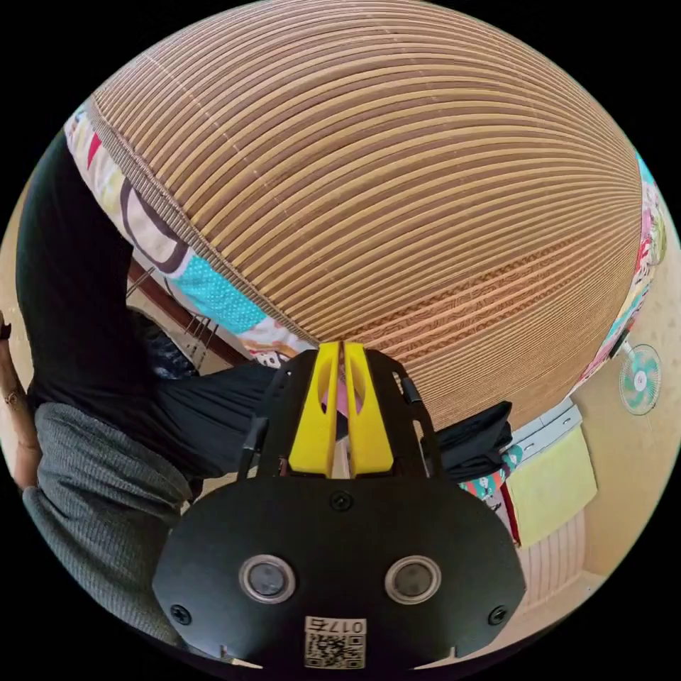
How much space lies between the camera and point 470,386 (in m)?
0.388

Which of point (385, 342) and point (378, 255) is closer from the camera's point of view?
point (378, 255)

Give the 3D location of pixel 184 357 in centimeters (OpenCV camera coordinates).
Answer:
(-50.8, 3.6, 52.7)

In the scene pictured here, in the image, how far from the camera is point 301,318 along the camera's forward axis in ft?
0.711

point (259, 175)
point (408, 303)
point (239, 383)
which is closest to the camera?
point (259, 175)

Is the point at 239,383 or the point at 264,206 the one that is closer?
the point at 264,206

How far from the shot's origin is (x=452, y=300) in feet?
0.757

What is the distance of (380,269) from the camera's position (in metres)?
0.182

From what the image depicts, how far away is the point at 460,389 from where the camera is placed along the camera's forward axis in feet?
1.246

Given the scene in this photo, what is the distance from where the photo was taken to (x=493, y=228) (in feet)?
0.499

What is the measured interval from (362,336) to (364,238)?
135 millimetres

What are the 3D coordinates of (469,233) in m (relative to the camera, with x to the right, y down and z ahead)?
(0.131, -0.116, 0.157)

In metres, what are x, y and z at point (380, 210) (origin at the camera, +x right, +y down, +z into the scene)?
(0.033, -0.110, 0.137)

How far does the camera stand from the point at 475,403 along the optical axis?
0.495m

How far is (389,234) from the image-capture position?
0.507ft

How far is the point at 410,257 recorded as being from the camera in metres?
0.175

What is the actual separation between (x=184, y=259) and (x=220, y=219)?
2.09 inches

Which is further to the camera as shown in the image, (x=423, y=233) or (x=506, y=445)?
(x=506, y=445)

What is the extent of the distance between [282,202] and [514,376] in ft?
2.041

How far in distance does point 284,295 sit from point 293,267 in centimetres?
3.2

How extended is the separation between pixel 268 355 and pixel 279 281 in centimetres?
14.0

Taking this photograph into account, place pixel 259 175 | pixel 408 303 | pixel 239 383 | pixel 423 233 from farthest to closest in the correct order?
pixel 239 383, pixel 408 303, pixel 423 233, pixel 259 175

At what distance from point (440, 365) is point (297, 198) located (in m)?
0.304
